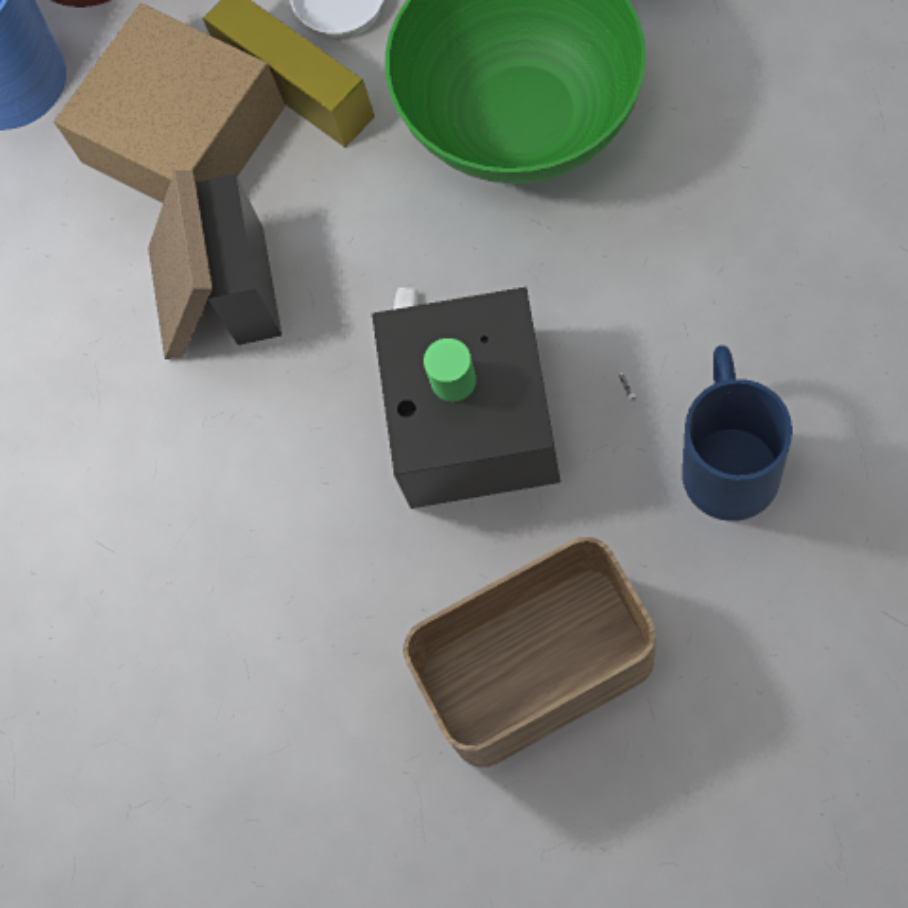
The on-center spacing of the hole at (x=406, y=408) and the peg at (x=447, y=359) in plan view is 3.4 cm.
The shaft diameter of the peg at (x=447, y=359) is 2.8 cm.
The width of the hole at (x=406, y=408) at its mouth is 1.2 cm.
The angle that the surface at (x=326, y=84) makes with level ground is 0 deg.
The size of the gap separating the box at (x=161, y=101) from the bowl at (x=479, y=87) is 8.5 cm.
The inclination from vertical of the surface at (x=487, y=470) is 0 deg.
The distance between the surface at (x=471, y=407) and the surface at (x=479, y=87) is 28.0 cm.
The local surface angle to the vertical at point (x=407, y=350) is 90 deg.
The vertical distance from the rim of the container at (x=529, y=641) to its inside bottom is 7.1 cm.
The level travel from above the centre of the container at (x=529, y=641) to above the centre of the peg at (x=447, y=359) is 17.5 cm.
